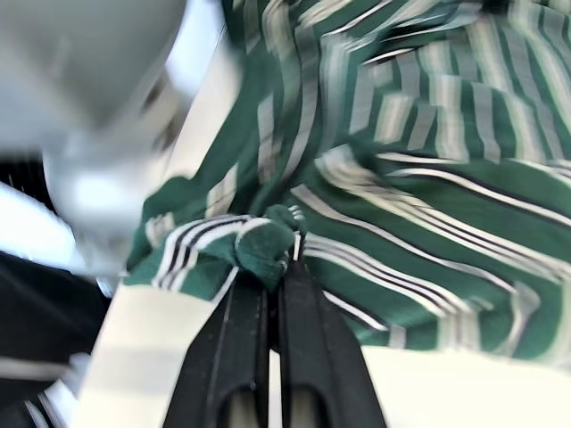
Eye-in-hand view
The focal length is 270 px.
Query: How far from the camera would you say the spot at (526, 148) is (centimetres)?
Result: 15 cm
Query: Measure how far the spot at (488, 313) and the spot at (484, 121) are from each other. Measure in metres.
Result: 0.11 m
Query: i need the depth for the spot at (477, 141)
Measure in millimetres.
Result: 150 mm
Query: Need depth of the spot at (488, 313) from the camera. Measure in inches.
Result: 5 in
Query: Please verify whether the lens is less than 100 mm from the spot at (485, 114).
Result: no
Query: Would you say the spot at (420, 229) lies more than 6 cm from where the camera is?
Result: yes
